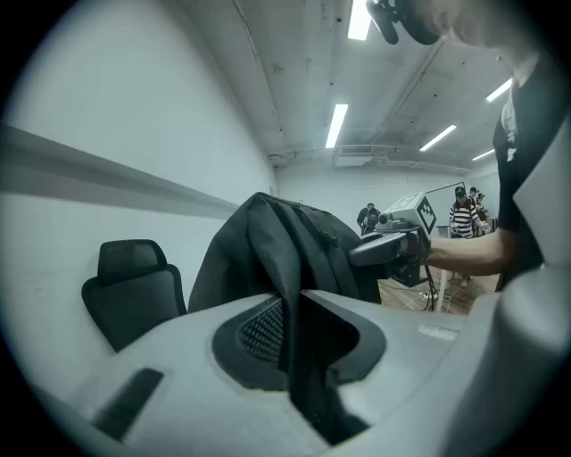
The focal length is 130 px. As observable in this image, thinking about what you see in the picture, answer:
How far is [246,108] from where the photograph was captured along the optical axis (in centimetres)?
181.8

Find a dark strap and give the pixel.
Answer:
[294, 353]

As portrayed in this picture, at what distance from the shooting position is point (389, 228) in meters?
0.205

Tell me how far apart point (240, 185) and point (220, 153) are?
1.725 feet

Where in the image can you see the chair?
(135, 286)

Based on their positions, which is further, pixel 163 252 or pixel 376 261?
pixel 163 252

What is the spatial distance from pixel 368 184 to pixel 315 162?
77.18 inches

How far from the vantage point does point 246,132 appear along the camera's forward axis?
1.952 metres

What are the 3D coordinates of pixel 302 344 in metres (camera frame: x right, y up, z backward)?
(0.014, -0.105, -0.097)

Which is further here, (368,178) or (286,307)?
(368,178)

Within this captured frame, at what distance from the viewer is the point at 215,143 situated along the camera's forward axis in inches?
43.53

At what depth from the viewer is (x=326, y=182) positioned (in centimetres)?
419.3

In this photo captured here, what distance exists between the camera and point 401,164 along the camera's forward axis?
3552 mm

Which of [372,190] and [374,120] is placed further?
[372,190]

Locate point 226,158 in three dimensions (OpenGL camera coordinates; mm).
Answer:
(-672, 773, -1330)

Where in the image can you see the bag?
(277,245)

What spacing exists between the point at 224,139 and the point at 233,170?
0.377m

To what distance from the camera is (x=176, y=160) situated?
66.9 cm

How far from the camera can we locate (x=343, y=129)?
2690 millimetres

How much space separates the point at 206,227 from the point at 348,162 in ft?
14.046
